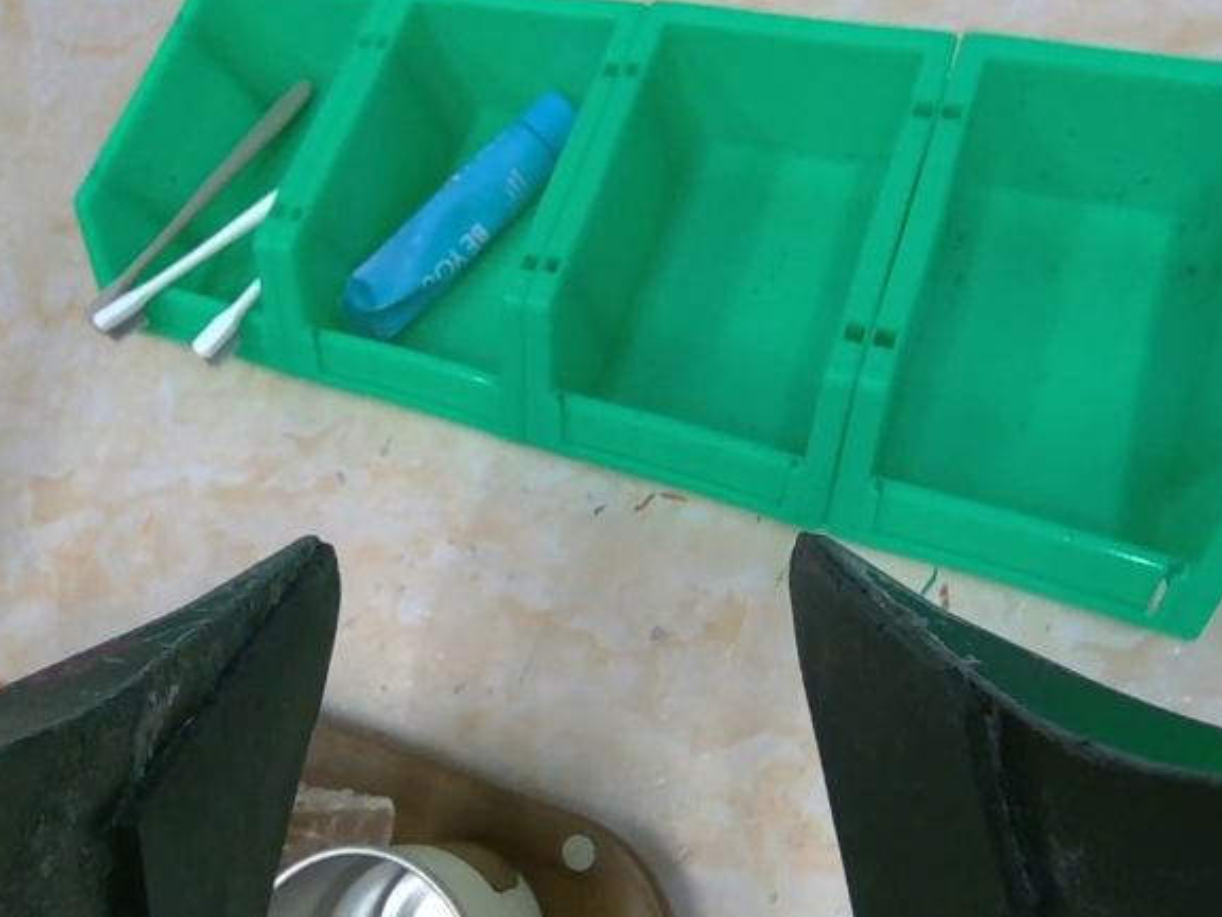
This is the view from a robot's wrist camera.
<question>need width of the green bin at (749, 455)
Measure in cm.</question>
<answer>11.9 cm</answer>
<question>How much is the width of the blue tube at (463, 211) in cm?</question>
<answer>3.3 cm</answer>
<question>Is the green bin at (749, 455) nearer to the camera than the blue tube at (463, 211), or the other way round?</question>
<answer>the green bin</answer>
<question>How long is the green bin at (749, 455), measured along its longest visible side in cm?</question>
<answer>18.2 cm</answer>
